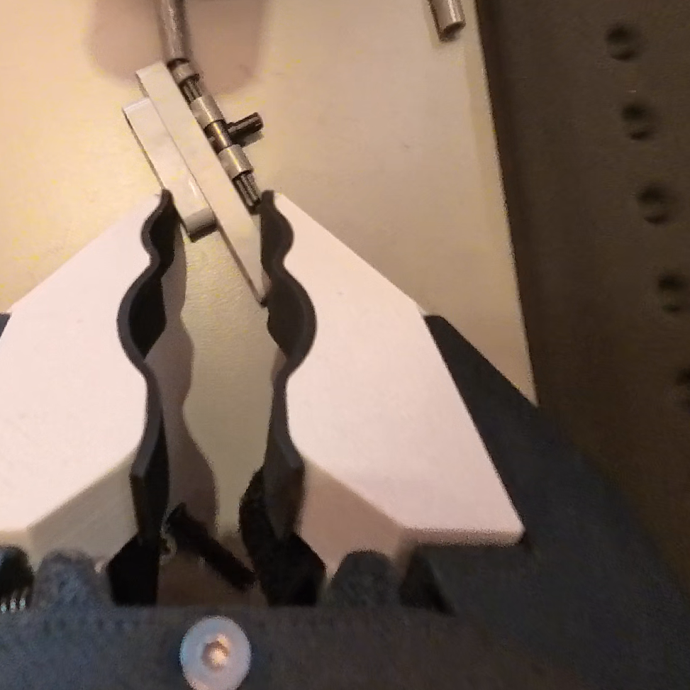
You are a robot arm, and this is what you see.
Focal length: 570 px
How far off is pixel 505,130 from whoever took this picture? around 6.4 inches
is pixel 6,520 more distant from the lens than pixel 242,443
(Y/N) N
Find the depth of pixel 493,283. around 6.5 inches
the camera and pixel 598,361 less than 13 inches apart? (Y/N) Y
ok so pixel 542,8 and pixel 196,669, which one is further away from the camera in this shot pixel 542,8
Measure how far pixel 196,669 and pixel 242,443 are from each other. around 3.7 inches
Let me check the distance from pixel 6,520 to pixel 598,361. around 5.3 inches
